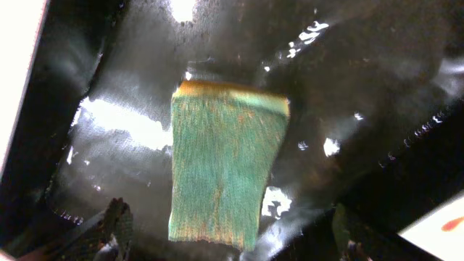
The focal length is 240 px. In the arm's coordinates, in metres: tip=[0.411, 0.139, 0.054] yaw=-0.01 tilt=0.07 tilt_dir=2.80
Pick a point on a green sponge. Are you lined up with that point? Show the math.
Green sponge: at (229, 122)
Where the gripper would land: (235, 172)
Error right in the image ≈ -0.003 m
Error up in the image ≈ 0.029 m
Image right, in the arm's axes = (cos(yaw), sin(yaw)) = (cos(-0.01), sin(-0.01)) = (1.000, -0.010)
Image up, in the arm's axes = (-sin(yaw), cos(yaw)) = (0.010, 1.000)
Move = error right × image right + error up × image up = -0.003 × (1.000, -0.010) + 0.029 × (0.010, 1.000) = (-0.003, 0.029) m
Target = tip + move = (0.411, 0.139) + (-0.003, 0.029) = (0.408, 0.168) m
Distance to move = √((-0.003)² + 0.029²) = 0.029 m
Lined up (within 0.02 m)? 0.029 ≥ 0.02, so no
